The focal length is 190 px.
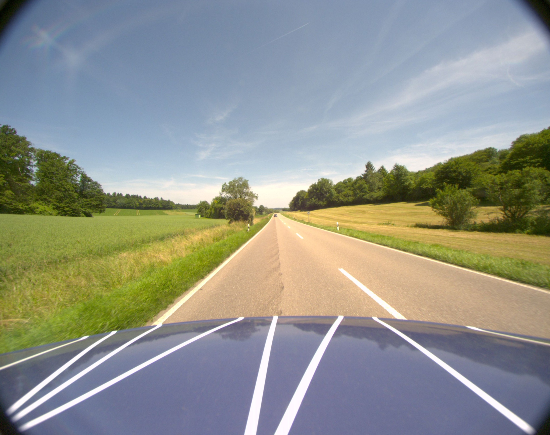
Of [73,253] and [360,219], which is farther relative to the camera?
[360,219]

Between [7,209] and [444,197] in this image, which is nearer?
[444,197]

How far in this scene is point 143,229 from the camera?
19466 millimetres

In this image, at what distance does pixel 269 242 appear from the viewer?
1267 cm

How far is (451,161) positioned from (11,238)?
9009cm

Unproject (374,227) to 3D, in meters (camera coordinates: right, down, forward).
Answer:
(16.74, 1.35, 32.75)

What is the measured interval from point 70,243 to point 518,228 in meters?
40.4

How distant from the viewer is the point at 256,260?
7.51 m

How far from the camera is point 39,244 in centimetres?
1081

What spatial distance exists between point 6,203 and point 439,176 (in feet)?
440

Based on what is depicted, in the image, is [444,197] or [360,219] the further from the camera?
[360,219]

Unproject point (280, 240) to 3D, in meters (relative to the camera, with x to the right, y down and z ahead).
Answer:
(0.31, 1.46, 13.81)

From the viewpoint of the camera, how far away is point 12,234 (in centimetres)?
1223

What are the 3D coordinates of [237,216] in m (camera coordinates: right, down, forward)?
(-7.03, -0.64, 35.01)

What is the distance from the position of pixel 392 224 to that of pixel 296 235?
28.7 m

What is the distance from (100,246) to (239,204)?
22.8m

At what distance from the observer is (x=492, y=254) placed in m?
11.1

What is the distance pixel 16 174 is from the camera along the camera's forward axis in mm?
64923

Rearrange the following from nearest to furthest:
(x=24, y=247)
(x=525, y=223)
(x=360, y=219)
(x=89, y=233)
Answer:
(x=24, y=247) → (x=89, y=233) → (x=525, y=223) → (x=360, y=219)

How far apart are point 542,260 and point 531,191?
723 inches

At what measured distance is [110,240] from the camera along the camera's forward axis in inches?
535

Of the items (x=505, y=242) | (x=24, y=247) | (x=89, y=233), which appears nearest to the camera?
(x=24, y=247)

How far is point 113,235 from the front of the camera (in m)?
15.2
